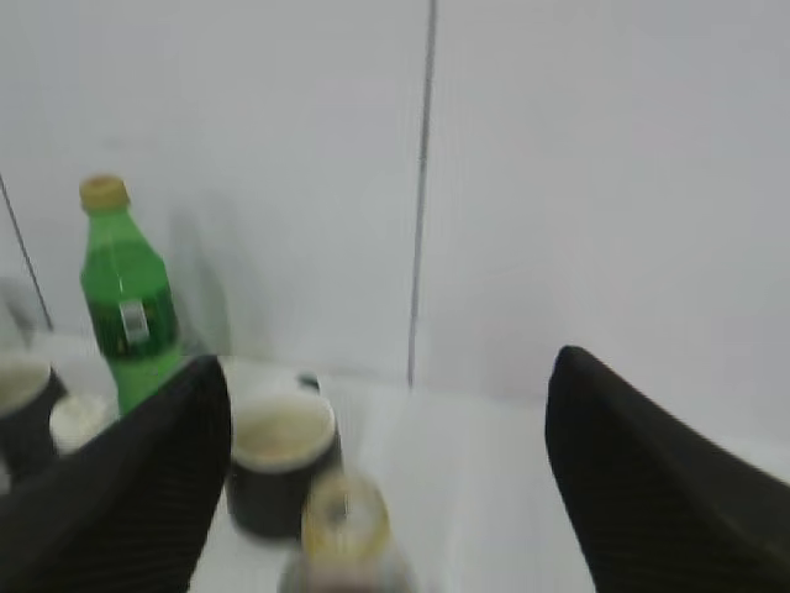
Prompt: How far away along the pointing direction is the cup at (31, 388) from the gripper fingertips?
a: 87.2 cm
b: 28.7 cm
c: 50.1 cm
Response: b

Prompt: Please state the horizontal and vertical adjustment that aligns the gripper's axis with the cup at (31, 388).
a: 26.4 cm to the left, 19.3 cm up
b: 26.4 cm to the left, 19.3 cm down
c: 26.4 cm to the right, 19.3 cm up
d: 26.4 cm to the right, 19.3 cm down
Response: b

